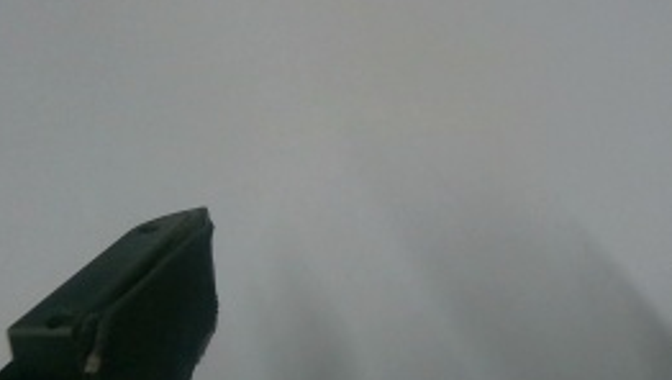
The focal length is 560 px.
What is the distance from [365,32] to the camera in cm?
23.0

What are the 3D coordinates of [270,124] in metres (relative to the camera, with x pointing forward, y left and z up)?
(0.202, 0.022, 0.023)

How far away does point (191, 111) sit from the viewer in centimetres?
20.9

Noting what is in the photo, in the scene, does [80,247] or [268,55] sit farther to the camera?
[268,55]

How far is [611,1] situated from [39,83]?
0.24 m

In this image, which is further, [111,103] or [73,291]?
[111,103]

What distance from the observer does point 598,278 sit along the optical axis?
0.511 feet

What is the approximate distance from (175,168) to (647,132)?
0.16 metres

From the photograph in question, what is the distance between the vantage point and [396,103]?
0.670ft

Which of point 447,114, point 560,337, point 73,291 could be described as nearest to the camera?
point 73,291

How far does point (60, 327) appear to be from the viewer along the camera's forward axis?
0.07m

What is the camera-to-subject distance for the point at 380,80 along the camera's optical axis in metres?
0.21

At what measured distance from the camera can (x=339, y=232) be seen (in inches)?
6.79

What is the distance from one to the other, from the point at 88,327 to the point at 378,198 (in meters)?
0.12

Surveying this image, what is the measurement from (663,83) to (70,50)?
23.3 cm

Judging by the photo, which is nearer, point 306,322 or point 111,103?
point 306,322

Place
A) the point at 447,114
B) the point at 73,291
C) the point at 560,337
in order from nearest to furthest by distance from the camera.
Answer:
the point at 73,291
the point at 560,337
the point at 447,114

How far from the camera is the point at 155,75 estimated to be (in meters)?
0.22

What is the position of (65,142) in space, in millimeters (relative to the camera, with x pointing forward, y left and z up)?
(204, 93, 16)

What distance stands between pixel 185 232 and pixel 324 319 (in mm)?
76

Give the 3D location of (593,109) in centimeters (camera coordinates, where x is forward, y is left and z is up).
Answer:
(19.7, -9.5, 3.0)

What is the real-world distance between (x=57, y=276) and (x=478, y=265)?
124mm

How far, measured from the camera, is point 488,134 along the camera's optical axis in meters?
0.19
